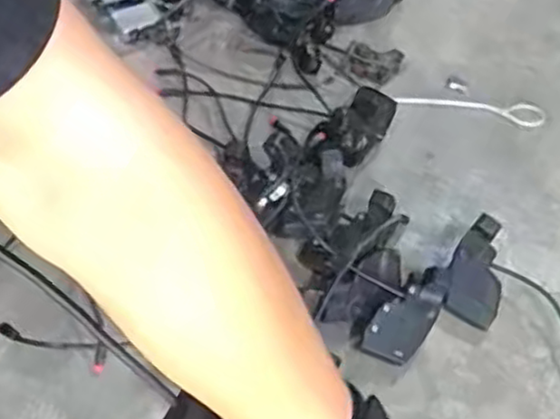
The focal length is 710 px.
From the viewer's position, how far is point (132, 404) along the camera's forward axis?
0.49 m

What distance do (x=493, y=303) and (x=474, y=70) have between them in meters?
0.26

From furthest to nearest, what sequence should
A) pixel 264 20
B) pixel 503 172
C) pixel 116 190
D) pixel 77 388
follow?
pixel 264 20
pixel 503 172
pixel 77 388
pixel 116 190

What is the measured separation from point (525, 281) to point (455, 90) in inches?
8.38

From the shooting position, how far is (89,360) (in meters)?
0.51

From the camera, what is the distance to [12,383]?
503mm

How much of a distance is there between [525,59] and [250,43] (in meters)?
0.27

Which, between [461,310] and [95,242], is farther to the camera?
[461,310]

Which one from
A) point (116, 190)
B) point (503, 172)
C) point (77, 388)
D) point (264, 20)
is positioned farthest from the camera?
point (264, 20)

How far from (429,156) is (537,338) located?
0.594ft

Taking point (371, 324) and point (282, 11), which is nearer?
point (371, 324)

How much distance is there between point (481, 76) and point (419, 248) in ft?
0.68

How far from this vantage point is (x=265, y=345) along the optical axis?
293 mm

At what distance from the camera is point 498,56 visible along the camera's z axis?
2.303 ft

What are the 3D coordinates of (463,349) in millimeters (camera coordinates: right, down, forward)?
(134, 103, 523)

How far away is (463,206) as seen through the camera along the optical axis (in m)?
0.59

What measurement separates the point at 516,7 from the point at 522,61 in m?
0.09

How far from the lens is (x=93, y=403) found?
1.625 ft

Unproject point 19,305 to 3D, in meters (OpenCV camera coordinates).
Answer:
(-0.195, 0.072, 0.537)

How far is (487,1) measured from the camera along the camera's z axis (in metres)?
0.75

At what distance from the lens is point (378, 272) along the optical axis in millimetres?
519

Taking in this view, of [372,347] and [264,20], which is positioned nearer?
[372,347]

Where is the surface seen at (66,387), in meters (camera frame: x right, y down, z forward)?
(-0.149, 0.124, 0.501)
